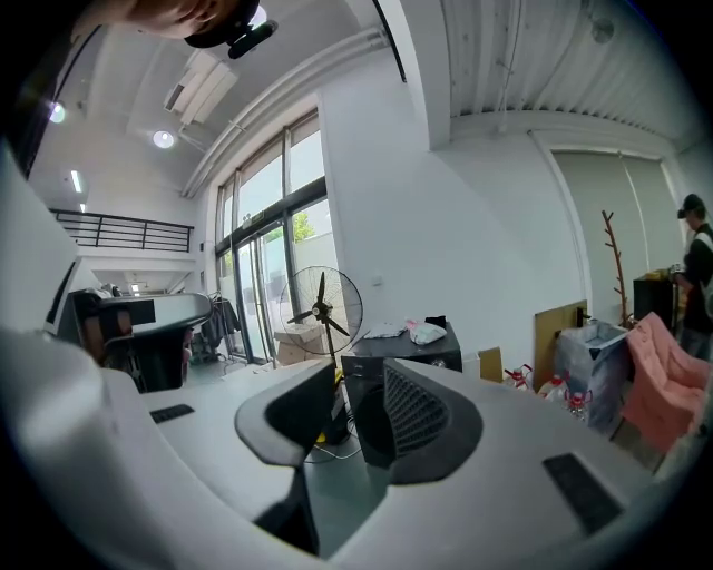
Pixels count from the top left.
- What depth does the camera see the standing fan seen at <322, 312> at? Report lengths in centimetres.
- Maybe 156.8cm.
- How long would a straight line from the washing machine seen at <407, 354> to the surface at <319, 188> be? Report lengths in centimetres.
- Around 244.4cm, point to point.
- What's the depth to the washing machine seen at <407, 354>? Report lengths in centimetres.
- The camera is 75.8cm from the washing machine seen at <407, 354>.
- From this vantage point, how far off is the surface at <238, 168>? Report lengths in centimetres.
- Roughly 353.9cm.
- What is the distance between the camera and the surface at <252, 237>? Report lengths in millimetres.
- Estimated at 3069mm.
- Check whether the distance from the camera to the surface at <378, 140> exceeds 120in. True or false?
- false
